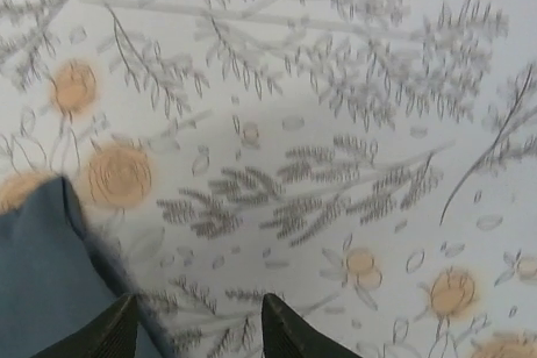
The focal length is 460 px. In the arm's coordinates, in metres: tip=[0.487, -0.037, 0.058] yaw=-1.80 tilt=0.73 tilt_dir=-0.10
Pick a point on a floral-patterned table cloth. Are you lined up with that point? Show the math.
Floral-patterned table cloth: pixel (339, 136)
Where the gripper would land if it went straight down: (212, 276)
Gap right in the image ≈ 0.050 m
Gap up in the image ≈ 0.057 m
Image right, in the arm's axes = (cos(yaw), sin(yaw)) = (cos(-1.80), sin(-1.80)) = (-0.227, -0.974)
Image up, in the arm's axes = (-sin(yaw), cos(yaw)) = (0.974, -0.227)
Move = gap right × image right + gap up × image up = 0.050 × (-0.227, -0.974) + 0.057 × (0.974, -0.227) = (0.044, -0.062) m
Target = tip + move = (0.487, -0.037) + (0.044, -0.062) = (0.531, -0.099) m
Length of the move = √(0.044² + (-0.062)²) = 0.076 m
Lined up (within 0.02 m)? 0.076 ≥ 0.02, so no
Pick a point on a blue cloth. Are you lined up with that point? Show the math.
Blue cloth: pixel (14, 286)
Where the gripper would land if it went straight down: (212, 276)
Gap right in the image ≈ -0.080 m
Gap up in the image ≈ -0.002 m
Image right, in the arm's axes = (cos(yaw), sin(yaw)) = (cos(-1.80), sin(-1.80)) = (-0.227, -0.974)
Image up, in the arm's axes = (-sin(yaw), cos(yaw)) = (0.974, -0.227)
Move = gap right × image right + gap up × image up = -0.080 × (-0.227, -0.974) + (-0.002) × (0.974, -0.227) = (0.016, 0.078) m
Target = tip + move = (0.487, -0.037) + (0.016, 0.078) = (0.503, 0.041) m
Length of the move = √(0.016² + 0.078²) = 0.080 m
Lined up (within 0.02 m)? 0.080 ≥ 0.02, so no
